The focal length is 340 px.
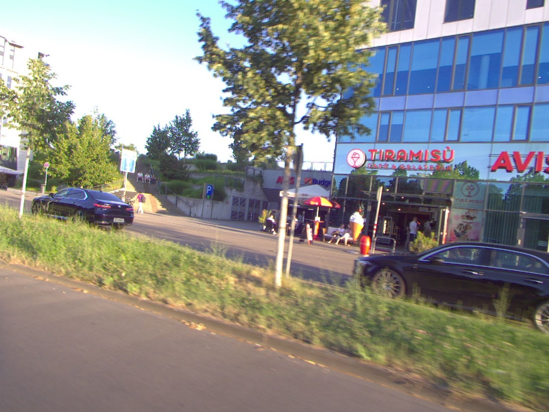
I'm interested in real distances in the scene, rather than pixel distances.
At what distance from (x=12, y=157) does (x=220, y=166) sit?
55099 millimetres

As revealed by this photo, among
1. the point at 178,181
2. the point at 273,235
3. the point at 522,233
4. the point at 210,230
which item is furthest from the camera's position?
the point at 178,181

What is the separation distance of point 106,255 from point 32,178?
145ft

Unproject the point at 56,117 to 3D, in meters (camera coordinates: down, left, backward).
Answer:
(-2.86, 7.32, -11.36)

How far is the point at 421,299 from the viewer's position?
6.56 m

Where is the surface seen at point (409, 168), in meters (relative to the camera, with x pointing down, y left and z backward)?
(-1.86, -6.92, -17.51)

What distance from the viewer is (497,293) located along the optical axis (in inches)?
238

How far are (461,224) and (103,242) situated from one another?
15.5m

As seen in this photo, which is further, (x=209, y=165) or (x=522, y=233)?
(x=209, y=165)

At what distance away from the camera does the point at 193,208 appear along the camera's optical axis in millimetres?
30219

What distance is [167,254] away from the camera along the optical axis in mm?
7479

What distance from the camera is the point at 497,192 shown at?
52.6ft

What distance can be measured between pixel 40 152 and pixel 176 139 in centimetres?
2977

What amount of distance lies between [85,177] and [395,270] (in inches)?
1270

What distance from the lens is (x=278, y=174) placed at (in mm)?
36120

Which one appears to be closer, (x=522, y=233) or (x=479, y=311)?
(x=479, y=311)

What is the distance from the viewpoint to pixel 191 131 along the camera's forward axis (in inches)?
1613

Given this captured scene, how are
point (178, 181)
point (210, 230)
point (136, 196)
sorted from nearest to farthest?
point (210, 230) → point (136, 196) → point (178, 181)

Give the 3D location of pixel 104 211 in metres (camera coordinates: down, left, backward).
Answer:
(0.21, 6.55, -12.94)

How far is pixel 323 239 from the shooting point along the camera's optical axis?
747 inches

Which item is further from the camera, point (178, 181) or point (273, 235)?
point (178, 181)

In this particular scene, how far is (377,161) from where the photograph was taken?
18.5 metres

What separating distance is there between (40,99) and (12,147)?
62.4 meters
